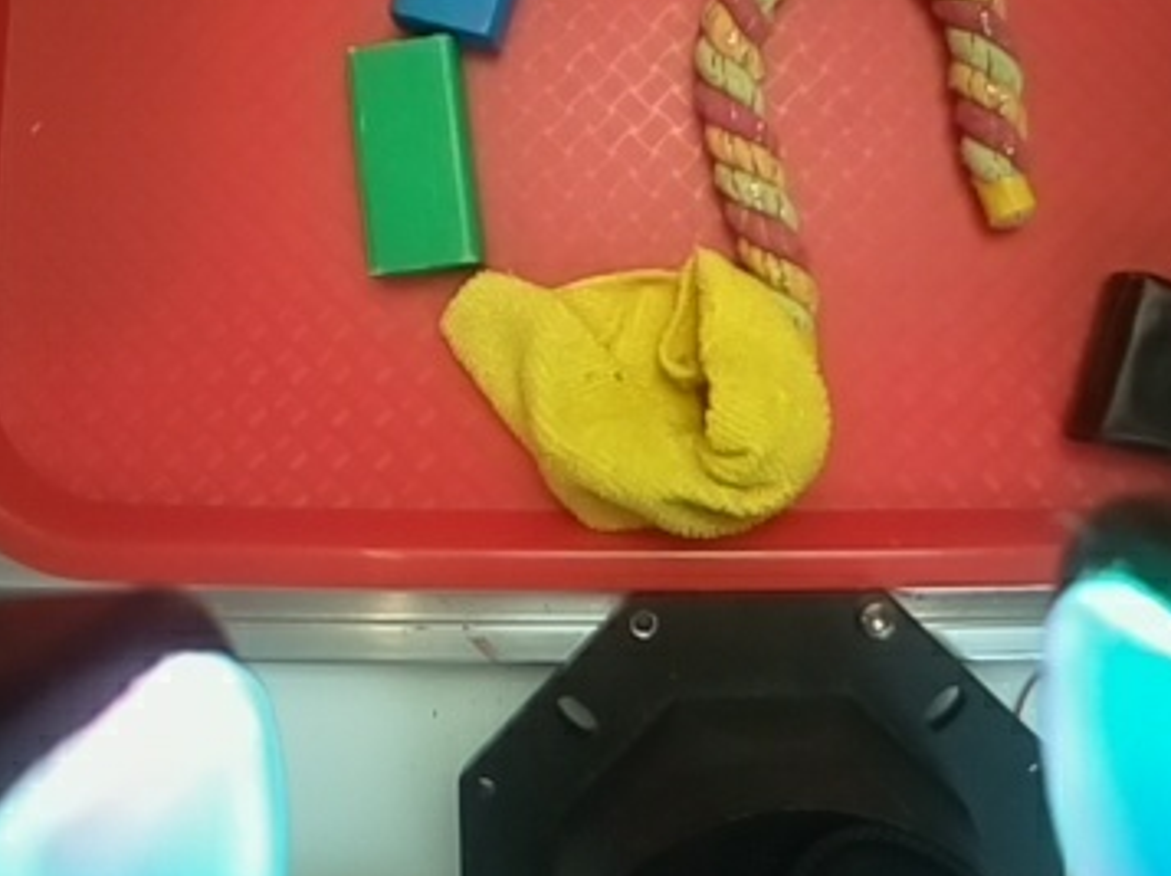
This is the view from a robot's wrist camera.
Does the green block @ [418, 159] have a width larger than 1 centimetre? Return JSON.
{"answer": true}
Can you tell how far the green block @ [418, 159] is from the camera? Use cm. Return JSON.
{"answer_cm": 27.2}
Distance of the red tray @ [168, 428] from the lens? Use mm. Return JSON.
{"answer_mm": 278}
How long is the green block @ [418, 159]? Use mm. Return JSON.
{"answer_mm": 59}
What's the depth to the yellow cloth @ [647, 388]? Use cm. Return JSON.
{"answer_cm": 26.9}
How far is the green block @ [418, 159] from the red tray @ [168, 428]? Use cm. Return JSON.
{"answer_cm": 9.6}
